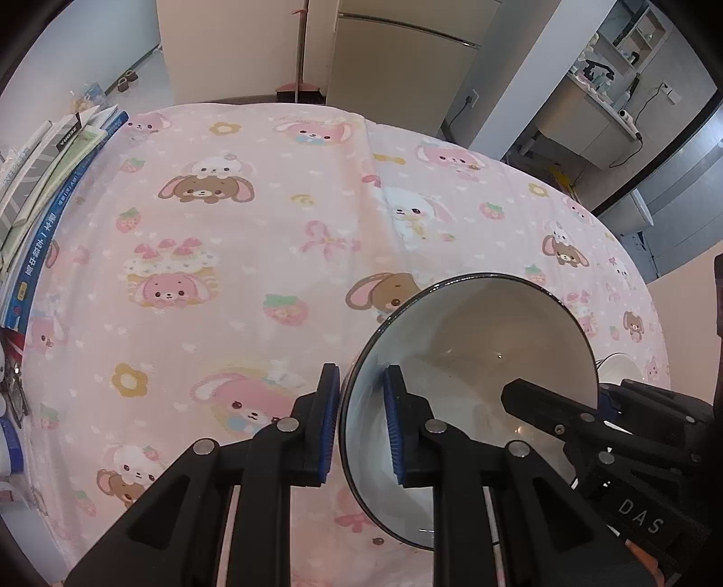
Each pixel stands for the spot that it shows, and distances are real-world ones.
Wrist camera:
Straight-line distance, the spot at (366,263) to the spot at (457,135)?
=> about 1532 mm
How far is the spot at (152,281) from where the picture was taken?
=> about 171 mm
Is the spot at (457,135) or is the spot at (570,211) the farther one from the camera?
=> the spot at (457,135)
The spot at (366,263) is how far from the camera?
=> about 208 mm
